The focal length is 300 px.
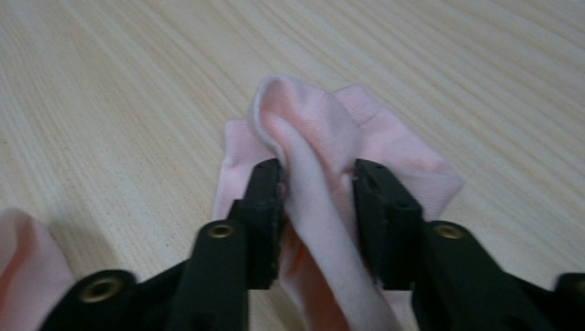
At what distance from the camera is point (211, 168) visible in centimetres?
12.5

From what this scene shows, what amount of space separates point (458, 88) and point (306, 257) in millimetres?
106

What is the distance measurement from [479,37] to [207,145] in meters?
0.141

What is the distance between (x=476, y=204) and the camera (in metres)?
0.116

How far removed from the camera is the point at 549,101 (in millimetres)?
132

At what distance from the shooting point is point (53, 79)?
0.146 meters

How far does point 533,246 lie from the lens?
110 millimetres

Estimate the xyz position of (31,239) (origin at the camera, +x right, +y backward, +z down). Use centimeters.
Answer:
(-8.2, -9.4, 2.3)

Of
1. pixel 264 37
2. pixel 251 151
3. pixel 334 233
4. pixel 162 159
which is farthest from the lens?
pixel 264 37

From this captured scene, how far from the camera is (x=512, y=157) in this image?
0.123 meters

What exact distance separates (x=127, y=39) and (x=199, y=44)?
39 mm

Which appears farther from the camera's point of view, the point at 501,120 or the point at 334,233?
the point at 501,120

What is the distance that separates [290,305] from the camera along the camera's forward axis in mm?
90

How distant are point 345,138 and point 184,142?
0.071 meters

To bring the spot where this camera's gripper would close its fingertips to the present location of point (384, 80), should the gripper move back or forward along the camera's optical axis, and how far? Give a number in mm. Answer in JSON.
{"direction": "forward", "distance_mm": 26}

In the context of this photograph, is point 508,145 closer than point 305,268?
No

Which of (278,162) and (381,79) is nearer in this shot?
(278,162)

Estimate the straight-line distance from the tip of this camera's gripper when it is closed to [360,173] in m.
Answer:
0.025

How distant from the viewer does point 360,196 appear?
89 mm

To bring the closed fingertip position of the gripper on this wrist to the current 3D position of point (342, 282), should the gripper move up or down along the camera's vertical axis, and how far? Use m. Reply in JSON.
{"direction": "down", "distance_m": 0.024}

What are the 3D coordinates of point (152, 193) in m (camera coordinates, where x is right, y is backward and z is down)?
(-0.057, -0.122, 0.012)

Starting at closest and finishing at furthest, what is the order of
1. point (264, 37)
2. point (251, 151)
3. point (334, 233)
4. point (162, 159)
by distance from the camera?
point (334, 233) → point (251, 151) → point (162, 159) → point (264, 37)

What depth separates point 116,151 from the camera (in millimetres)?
130

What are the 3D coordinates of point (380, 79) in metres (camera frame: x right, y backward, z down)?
(0.041, -0.139, -0.040)

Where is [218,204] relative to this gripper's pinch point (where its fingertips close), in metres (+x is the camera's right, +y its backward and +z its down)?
(-0.036, -0.001, 0.008)

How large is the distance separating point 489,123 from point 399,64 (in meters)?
0.047
